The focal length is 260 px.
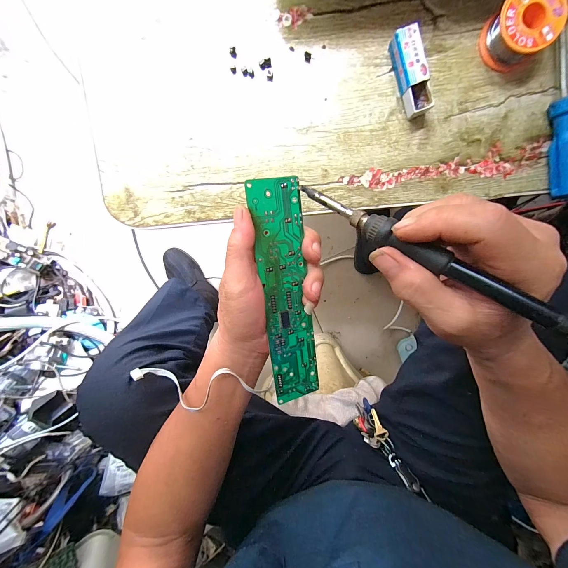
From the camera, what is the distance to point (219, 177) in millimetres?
285

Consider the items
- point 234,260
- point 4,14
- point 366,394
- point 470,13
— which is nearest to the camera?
point 234,260

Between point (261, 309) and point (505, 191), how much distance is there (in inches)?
11.22

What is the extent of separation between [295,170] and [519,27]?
0.23 m

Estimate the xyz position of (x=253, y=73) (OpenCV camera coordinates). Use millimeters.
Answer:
(-31, -216, 266)

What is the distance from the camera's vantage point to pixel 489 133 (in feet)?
0.87

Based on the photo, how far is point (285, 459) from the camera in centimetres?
40.4

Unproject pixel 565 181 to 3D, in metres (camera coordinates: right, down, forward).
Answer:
(0.277, -0.101, 0.254)

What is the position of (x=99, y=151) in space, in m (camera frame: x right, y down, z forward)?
(-0.204, -0.146, 0.285)

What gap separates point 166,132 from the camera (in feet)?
0.92

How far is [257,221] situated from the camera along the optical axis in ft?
0.69

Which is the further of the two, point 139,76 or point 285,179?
point 139,76

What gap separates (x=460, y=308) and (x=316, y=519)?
28.8 centimetres

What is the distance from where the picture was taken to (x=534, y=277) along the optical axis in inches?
5.49

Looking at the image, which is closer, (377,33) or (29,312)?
(377,33)

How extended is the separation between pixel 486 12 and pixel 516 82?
0.07m

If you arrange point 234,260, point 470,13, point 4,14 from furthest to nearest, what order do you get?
1. point 4,14
2. point 470,13
3. point 234,260

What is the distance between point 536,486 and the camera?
25.3cm

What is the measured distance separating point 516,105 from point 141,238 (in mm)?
843

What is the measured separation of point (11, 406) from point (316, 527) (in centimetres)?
91.2

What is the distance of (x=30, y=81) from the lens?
2.331 feet

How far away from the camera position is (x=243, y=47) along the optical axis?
26.1 centimetres

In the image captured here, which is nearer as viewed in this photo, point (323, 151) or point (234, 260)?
point (234, 260)
